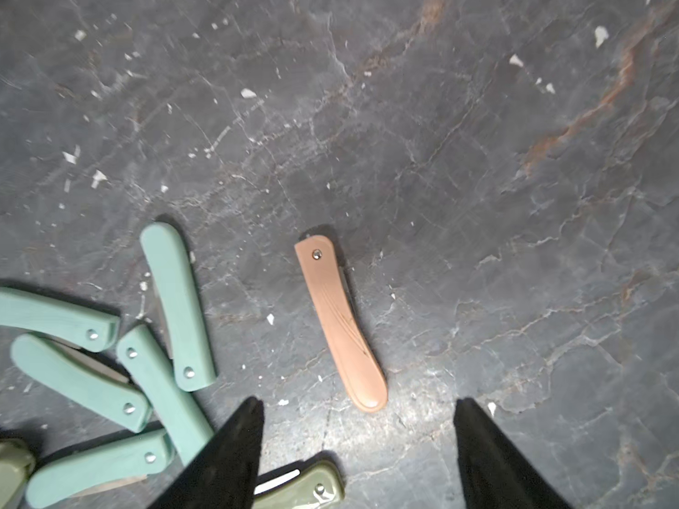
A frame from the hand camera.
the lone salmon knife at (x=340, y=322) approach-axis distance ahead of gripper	7.3 centimeters.
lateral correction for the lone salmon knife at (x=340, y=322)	Left.
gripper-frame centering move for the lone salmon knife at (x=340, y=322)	1.4 centimeters left, 3.1 centimeters down.
